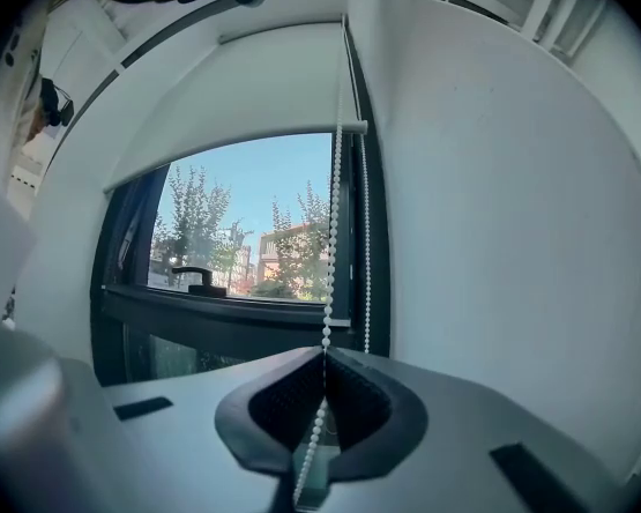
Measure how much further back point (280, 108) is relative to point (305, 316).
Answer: 4.1 cm
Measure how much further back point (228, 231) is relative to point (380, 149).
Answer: 15.6 cm
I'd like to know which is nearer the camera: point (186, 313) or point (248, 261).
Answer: Point (186, 313)
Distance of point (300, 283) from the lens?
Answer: 37.3 cm
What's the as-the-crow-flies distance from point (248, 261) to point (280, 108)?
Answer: 34.1 cm
